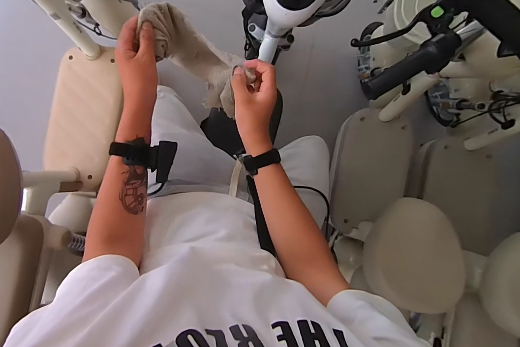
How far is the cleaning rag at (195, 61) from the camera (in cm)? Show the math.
Opposite edges: (137, 16), (232, 91)
Physical size: about 21.2 cm
Size in the image = sqrt((232 - 137)^2 + (91 - 16)^2) = 121 px
Focal length: about 270 px
Depth = focal length * physical size / size in the image = 270 * 21.2 / 121 = 47.3 cm
